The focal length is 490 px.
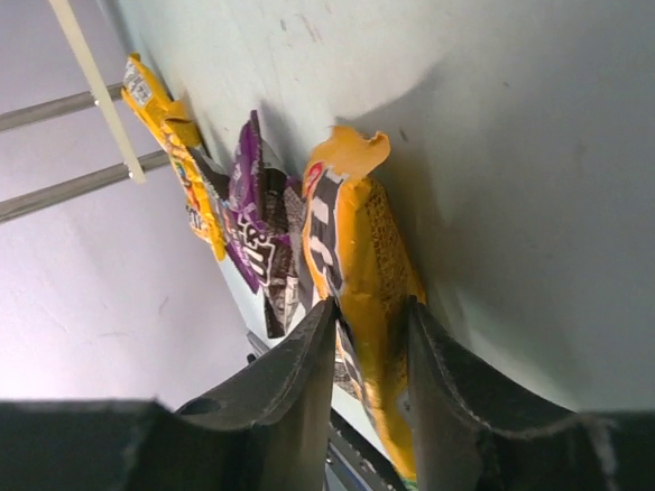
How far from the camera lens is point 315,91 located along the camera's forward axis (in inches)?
6.73

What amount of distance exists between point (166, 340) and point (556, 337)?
89.6 cm

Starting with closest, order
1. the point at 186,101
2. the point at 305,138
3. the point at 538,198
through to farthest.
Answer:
the point at 538,198 → the point at 305,138 → the point at 186,101

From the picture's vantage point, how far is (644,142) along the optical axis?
0.222 ft

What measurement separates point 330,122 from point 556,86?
0.333 feet

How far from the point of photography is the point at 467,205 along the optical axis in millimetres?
116

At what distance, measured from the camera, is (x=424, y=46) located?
0.106 m

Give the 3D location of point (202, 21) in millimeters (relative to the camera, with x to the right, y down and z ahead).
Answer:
(-67, -121, 270)

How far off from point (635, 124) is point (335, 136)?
9.4 cm

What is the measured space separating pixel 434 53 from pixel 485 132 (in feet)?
0.069

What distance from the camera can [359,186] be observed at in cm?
12.2

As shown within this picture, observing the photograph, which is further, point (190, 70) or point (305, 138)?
point (190, 70)

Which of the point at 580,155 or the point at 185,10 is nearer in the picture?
the point at 580,155

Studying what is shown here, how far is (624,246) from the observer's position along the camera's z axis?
0.078m

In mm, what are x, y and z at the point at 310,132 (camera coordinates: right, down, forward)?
(-6, -44, 192)

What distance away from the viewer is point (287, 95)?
0.198 m

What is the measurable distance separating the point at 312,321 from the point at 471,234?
4.5 centimetres

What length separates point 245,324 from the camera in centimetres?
96.0

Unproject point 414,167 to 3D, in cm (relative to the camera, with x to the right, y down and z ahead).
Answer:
(2.4, -2.1, 13.1)

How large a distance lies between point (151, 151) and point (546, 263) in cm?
77.3

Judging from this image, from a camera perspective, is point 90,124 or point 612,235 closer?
point 612,235

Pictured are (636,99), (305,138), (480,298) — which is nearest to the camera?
(636,99)

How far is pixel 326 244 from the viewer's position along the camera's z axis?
136 millimetres
